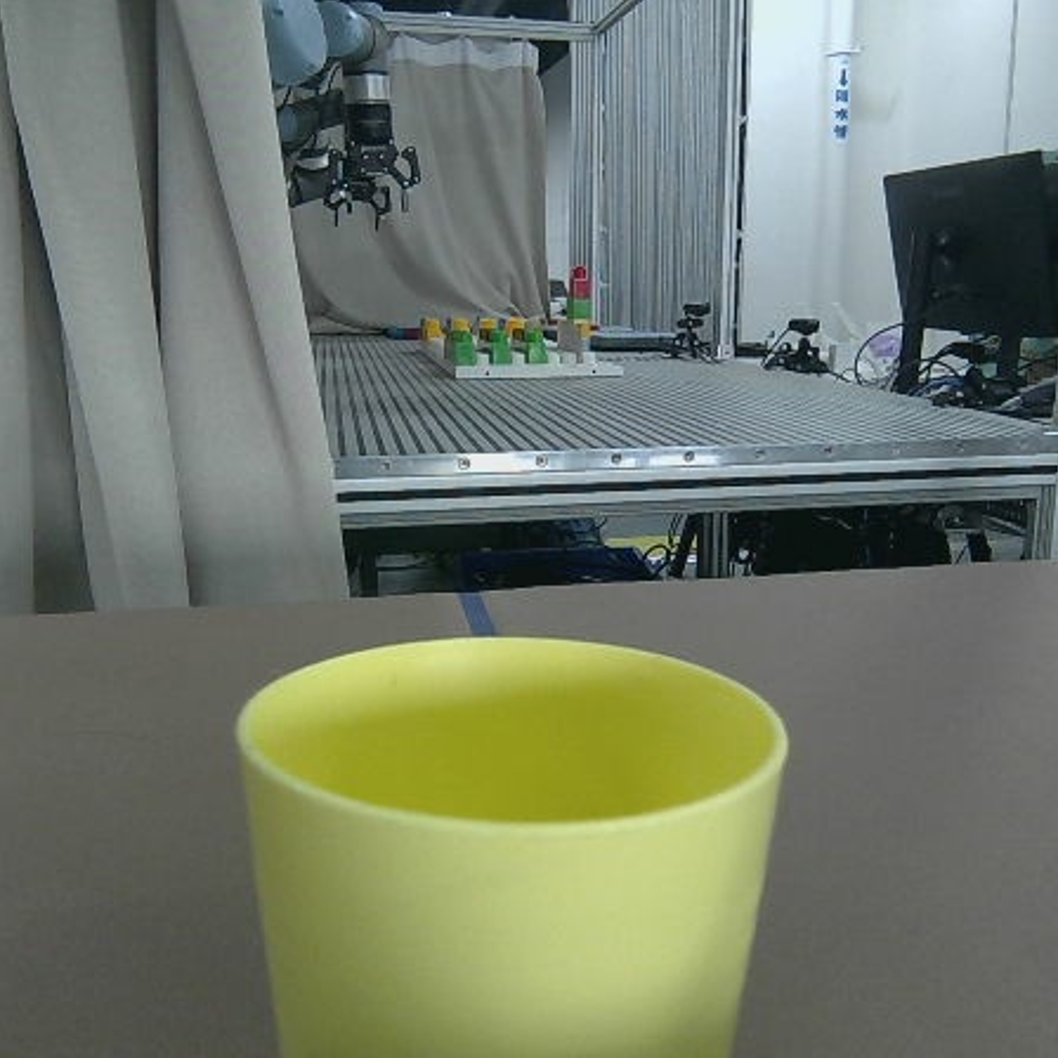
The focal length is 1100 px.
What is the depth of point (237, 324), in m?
0.953
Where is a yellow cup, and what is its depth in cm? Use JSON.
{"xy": [508, 832], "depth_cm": 11.6}
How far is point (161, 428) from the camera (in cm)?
92.7
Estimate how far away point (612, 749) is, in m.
0.182
